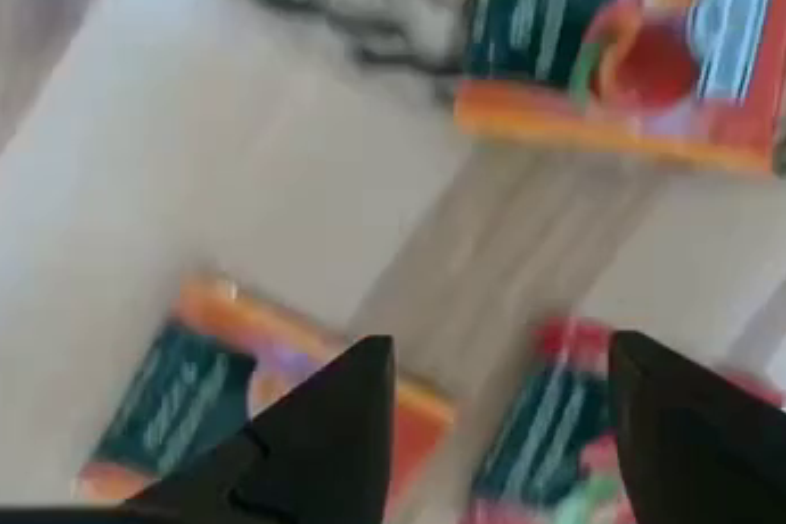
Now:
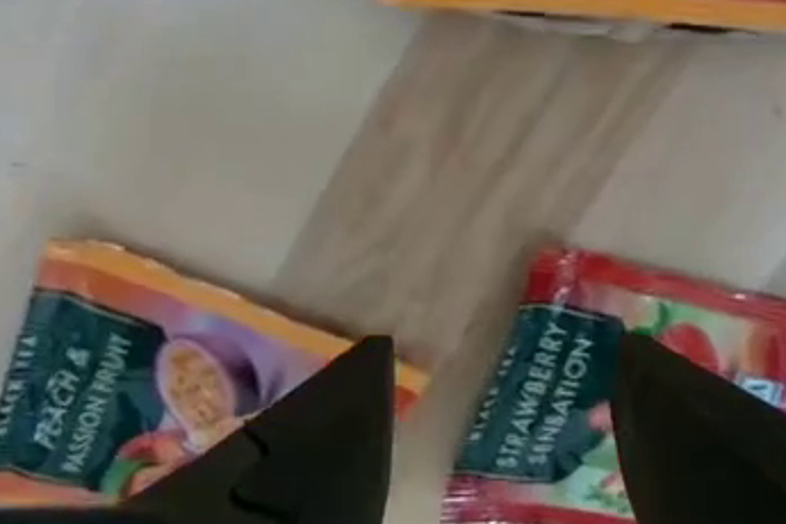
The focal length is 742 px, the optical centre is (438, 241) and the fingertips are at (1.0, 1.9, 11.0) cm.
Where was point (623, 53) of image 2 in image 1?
[618, 182]
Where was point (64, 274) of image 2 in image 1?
[192, 311]
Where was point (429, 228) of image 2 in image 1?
[468, 296]
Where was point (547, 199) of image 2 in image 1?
[559, 280]
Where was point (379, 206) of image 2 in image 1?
[431, 277]
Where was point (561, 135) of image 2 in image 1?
[571, 236]
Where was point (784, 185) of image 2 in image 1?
[737, 283]
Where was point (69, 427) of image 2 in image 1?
[171, 432]
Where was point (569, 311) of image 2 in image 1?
[571, 364]
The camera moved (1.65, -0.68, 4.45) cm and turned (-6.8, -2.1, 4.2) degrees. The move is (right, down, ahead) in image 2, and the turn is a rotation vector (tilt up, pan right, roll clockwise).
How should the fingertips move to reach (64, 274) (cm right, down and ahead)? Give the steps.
Same point in image 1: (192, 311)
Lens distortion: small
Corrected for the turn = (192, 311) rotated by (6.8, 2.1, -4.2) degrees = (226, 239)
Parallax in x = 226 - 64 = 162 px
Pixels from centre = 226 - 438 = -212 px
Depth = (focal length * move right - pixels from centre * move ahead) / parallax = (742 * 1.65 - (-212) * 4.45) / 162 = (1224.3 - (-943.4)) / 162 = 2167.7 / 162 = 13.4 cm
Right of the camera = (x - centre x) * depth / focal length = (64 - 438) * 13.4 / 742 = -6.8 cm
Down from the camera = (y - centre y) * depth / focal length = (274 - 241) * 13.4 / 742 = 0.6 cm
Offset = (right, down, depth) - fingertips = (-6.8, 0.6, 13.4) - (1.0, 1.9, 11.0) = (-7.8, -1.3, 2.4) cm
Between the fingers? no
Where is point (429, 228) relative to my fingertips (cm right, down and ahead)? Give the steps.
Same point in image 1: (468, 296)
Lens distortion: small
Corrected for the turn = (468, 296) rotated by (6.8, 2.1, -4.2) degrees = (496, 205)
Parallax in x = 496 - 429 = 67 px
Pixels from centre = 496 - 438 = 58 px
Depth = (focal length * move right - pixels from centre * move ahead) / parallax = (742 * 1.65 - 58 * 4.45) / 67 = (1224.3 - 258.1) / 67 = 966.2 / 67 = 14.4 cm
Right of the camera = (x - centre x) * depth / focal length = (429 - 438) * 14.4 / 742 = -0.2 cm
Down from the camera = (y - centre y) * depth / focal length = (228 - 241) * 14.4 / 742 = -0.3 cm
Offset = (right, down, depth) - fingertips = (-0.2, -0.3, 14.4) - (1.0, 1.9, 11.0) = (-1.2, -2.2, 3.4) cm
Between the fingers? no
